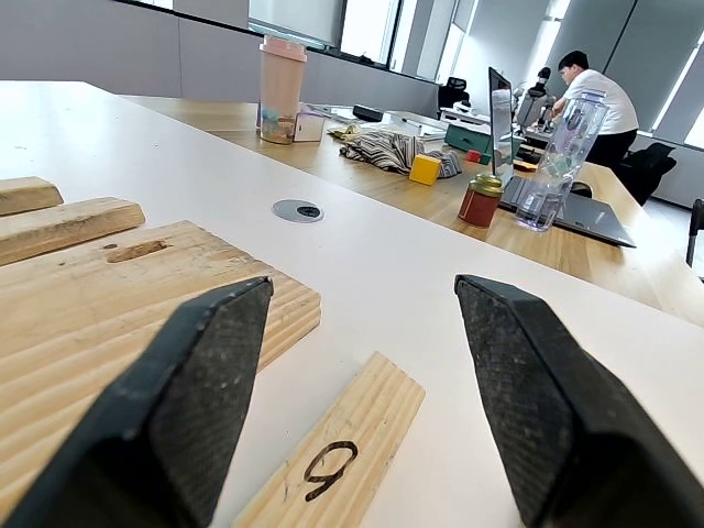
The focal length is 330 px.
depth at the cup near (284, 57)	60.2 centimetres.
gripper opening for the cup near (284, 57)	7.3 centimetres.
